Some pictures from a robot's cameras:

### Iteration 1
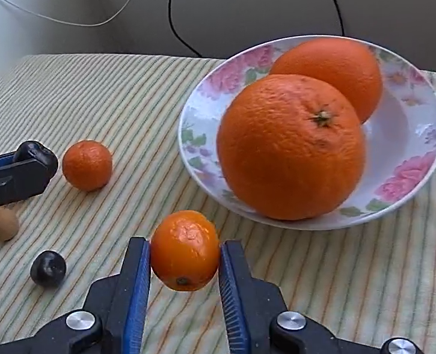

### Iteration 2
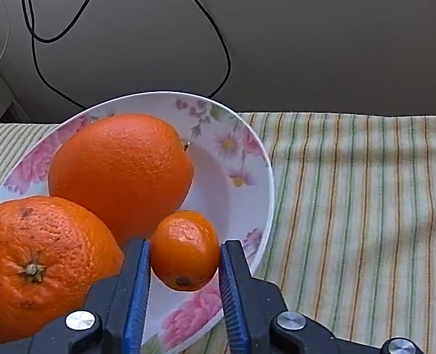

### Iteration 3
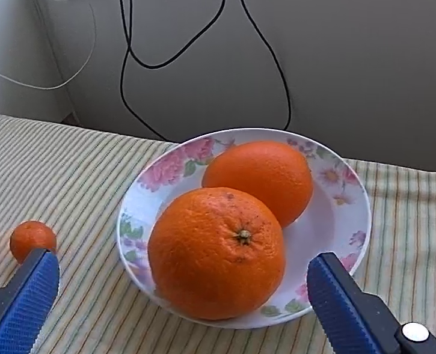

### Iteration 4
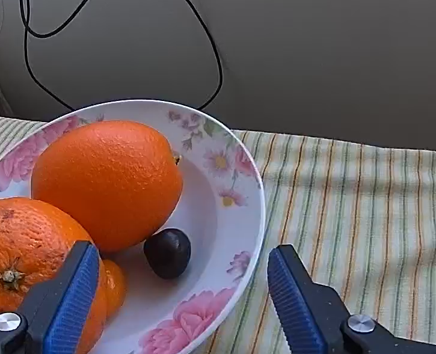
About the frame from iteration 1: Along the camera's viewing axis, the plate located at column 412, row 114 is 221 millimetres out.
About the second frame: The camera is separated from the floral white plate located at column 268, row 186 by 172 millimetres.
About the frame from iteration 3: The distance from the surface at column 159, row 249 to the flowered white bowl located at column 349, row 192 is 148 millimetres.
